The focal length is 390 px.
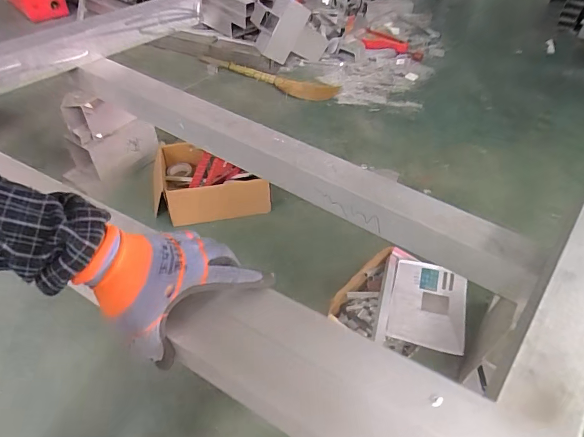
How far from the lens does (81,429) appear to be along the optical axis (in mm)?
1018

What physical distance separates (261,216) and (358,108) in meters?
0.88

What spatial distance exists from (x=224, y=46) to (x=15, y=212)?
212.5 cm

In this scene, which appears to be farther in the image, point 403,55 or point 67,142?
point 403,55

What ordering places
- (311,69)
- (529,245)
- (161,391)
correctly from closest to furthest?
(529,245) → (161,391) → (311,69)

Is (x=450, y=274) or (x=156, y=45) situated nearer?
(x=450, y=274)

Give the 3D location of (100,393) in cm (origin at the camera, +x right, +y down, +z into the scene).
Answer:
(-51.8, 47.3, 106.0)

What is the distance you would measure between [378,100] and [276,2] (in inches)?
34.78

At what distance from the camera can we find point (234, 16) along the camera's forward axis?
212.5 centimetres

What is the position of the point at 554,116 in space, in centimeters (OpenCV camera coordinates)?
(121.2, -47.3, 181.4)

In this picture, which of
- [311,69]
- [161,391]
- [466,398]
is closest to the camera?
[466,398]

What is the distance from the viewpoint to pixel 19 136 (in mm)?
1691

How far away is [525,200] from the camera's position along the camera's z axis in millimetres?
1569

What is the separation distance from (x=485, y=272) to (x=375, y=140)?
111.3cm

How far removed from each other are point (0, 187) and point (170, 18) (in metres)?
1.40

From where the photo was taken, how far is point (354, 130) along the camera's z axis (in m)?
1.79

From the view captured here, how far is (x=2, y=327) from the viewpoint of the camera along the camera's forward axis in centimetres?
111.6

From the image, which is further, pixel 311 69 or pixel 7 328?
pixel 311 69

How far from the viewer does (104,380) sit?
107.4 cm

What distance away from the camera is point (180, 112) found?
1202mm

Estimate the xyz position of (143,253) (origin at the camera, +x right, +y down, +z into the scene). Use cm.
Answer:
(-14.4, 3.4, 38.1)

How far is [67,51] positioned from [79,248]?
1275 millimetres

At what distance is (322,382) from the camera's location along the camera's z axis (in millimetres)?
342
